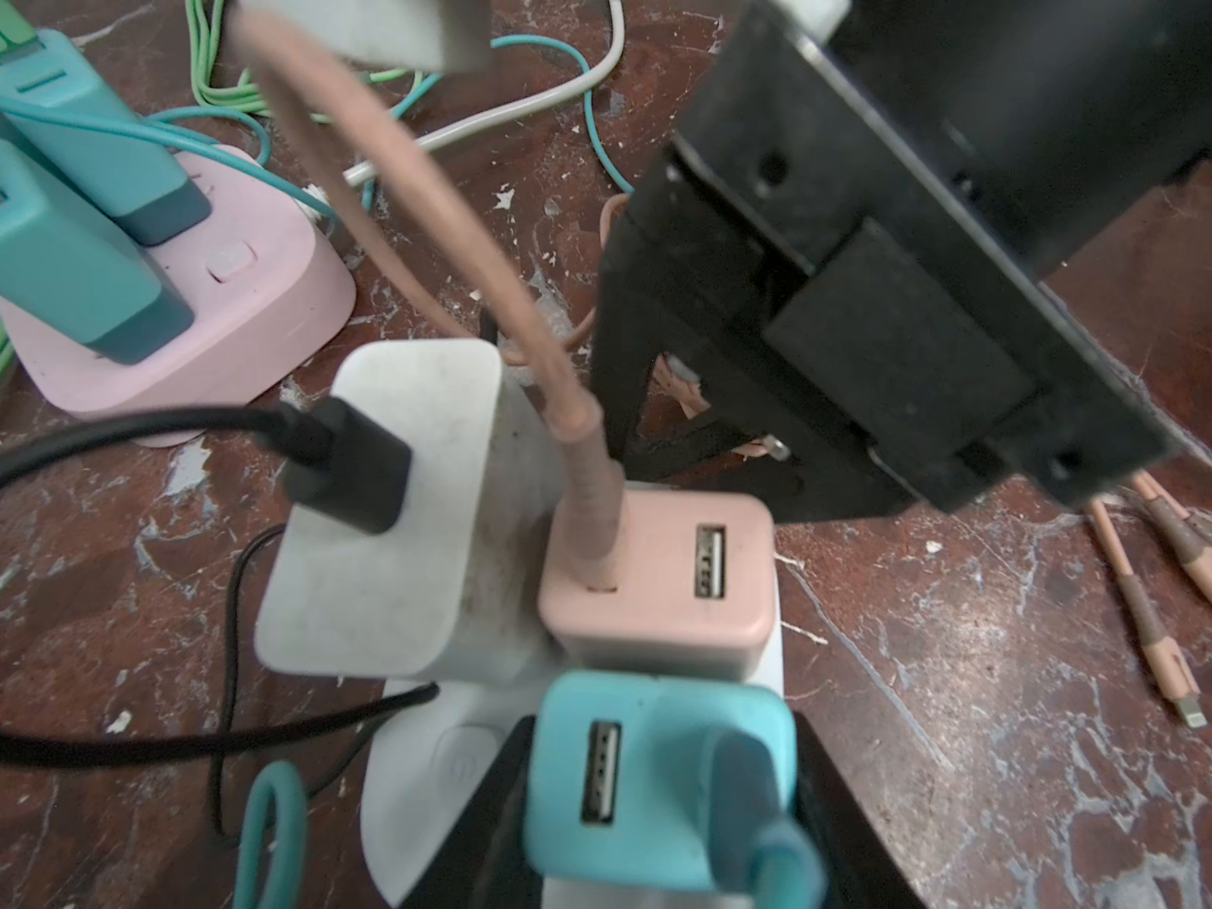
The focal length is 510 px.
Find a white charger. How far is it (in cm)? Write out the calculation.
Location: (410, 601)
Endpoints: (402, 678), (421, 340)
Apparent size = √((421 − 402)² + (678 − 340)²) = 339 px
Actual size ≈ 5.4 cm
Distance = focal length × actual size ÷ apparent size = 510 × 5.4 ÷ 339 = 8.1 cm
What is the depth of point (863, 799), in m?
0.139
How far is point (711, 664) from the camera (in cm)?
8.8
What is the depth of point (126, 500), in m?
0.181
